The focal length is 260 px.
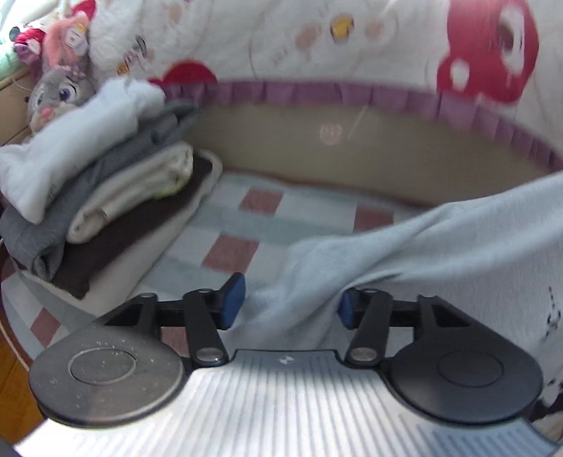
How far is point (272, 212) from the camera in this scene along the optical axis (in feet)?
1.48

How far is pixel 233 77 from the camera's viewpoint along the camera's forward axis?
1.334ft

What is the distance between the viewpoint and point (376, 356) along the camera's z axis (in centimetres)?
5.9

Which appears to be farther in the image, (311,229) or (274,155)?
(274,155)

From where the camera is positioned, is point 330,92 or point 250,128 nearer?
point 330,92

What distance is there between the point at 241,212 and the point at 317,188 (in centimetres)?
15.1

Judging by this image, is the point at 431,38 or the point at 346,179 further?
the point at 346,179

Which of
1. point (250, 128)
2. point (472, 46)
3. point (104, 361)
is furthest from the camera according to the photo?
point (250, 128)

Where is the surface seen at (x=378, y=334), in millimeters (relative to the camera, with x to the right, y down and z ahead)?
(28, 35, 70)

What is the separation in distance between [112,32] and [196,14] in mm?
251

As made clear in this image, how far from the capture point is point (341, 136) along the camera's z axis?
42.9 centimetres

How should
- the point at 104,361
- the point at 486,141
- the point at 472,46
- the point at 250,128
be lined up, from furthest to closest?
the point at 250,128, the point at 486,141, the point at 472,46, the point at 104,361

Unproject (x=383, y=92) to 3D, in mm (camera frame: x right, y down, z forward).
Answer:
(150, -195, 351)

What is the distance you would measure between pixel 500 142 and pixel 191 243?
524mm

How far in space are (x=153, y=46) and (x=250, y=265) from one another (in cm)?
46.7

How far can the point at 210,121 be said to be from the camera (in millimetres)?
488

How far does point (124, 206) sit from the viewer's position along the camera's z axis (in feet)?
0.92

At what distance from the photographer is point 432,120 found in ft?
1.16

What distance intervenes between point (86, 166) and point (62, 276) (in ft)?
0.41

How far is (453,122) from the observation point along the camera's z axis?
28.7 cm

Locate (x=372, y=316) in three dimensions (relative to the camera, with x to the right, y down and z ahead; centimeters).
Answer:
(3.0, 3.3, 8.2)

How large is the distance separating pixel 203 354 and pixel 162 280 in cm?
33.1

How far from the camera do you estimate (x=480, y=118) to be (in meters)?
0.27
